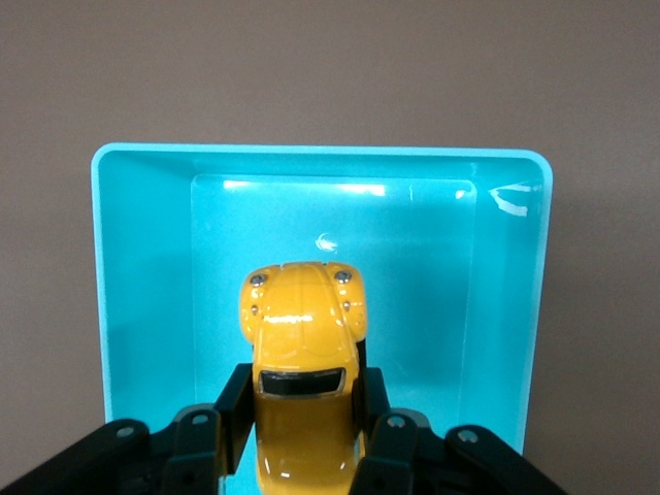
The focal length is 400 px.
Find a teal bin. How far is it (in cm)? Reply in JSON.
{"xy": [440, 227], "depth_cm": 30.2}
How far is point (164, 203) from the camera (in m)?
0.285
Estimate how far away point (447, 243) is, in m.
0.303
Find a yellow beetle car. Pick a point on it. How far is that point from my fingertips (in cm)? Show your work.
Where the fingertips would meet: at (308, 403), depth ≈ 16.4 cm
Yellow beetle car: at (303, 309), depth ≈ 14.2 cm
Ahead = object depth − fingertip depth = 14.2 − 16.4 = -2.2 cm
Right of the fingertips ≈ 0.0 cm
Down from the fingertips ≈ -4.2 cm
Distance = √(ahead² + right² + down²) = √((-2.2)² + 0.0² + (-4.2)²) = 4.7 cm
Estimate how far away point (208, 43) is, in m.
0.304
